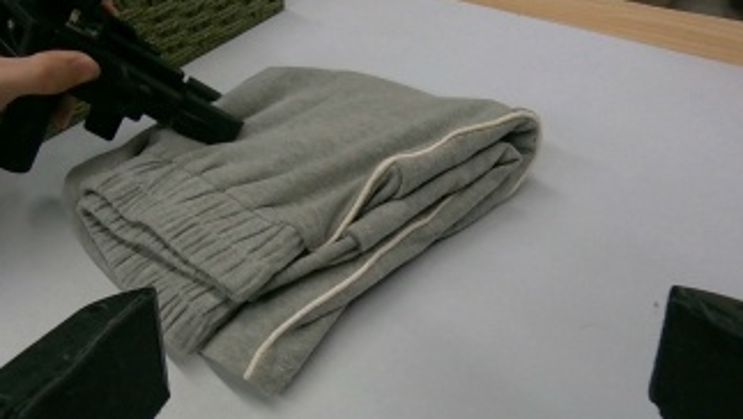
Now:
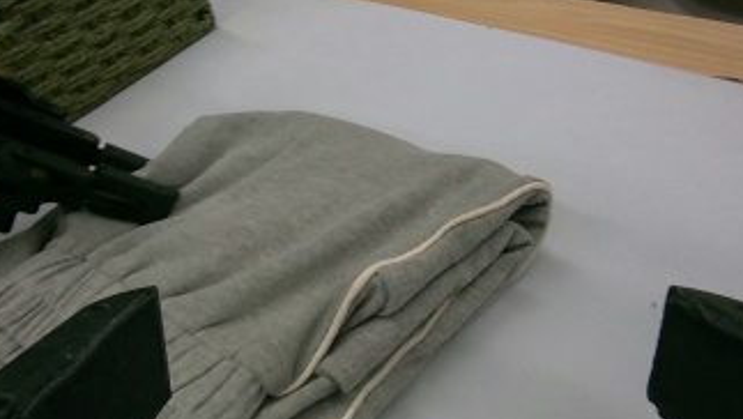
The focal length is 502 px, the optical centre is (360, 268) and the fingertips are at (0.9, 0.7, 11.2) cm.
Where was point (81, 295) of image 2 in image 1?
[167, 185]
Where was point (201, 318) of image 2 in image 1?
[259, 199]
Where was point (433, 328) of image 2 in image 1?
[436, 216]
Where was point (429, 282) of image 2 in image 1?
[434, 175]
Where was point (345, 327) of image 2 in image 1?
[367, 204]
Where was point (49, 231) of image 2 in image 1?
[144, 143]
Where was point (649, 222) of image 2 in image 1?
[628, 163]
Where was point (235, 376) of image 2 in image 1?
[283, 231]
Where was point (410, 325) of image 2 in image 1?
[417, 206]
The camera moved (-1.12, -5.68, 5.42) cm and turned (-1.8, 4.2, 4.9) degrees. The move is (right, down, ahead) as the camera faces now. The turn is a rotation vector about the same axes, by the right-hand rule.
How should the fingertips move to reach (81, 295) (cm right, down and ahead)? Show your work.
Same point in image 1: (167, 185)
Lens distortion: small
Without the rotation = (167, 185) rotated by (1.8, -4.2, -4.9) degrees = (115, 185)
Shift in y = 185 − 295 = -110 px
Pixels from centre = 185 − 268 = -83 px
Depth = (focal length × move down − pixels from centre × move ahead) / shift = (502 × (-5.68) − (-83) × 5.42) / (-110) = (-2851.36 − (-449.86)) / (-110) = -2401.5 / (-110) = 21.8 cm
Right of the camera = (x − centre x) × depth / focal length = (81 − 360) × 21.8 / 502 = -12.1 cm
Down from the camera = (y − centre y) × depth / focal length = (295 − 268) × 21.8 / 502 = 1.2 cm
Offset = (right, down, depth) − fingertips = (-12.1, 1.2, 21.8) − (0.9, 0.7, 11.2) = (-13.0, 0.5, 10.6) cm
Is that point where the fingertips would close? no
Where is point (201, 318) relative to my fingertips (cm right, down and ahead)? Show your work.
Same point in image 1: (259, 199)
Lens distortion: small
Without the rotation = (259, 199) rotated by (1.8, -4.2, -4.9) degrees = (213, 192)
Shift in y = 192 − 318 = -126 px
Pixels from centre = 192 − 268 = -76 px
Depth = (focal length × move down − pixels from centre × move ahead) / shift = (502 × (-5.68) − (-76) × 5.42) / (-126) = (-2851.36 − (-411.92)) / (-126) = -2439.44 / (-126) = 19.4 cm
Right of the camera = (x − centre x) × depth / focal length = (201 − 360) × 19.4 / 502 = -6.1 cm
Down from the camera = (y − centre y) × depth / focal length = (318 − 268) × 19.4 / 502 = 1.9 cm
Offset = (right, down, depth) − fingertips = (-6.1, 1.9, 19.4) − (0.9, 0.7, 11.2) = (-7.0, 1.2, 8.2) cm
Is that point where the fingertips would close? no
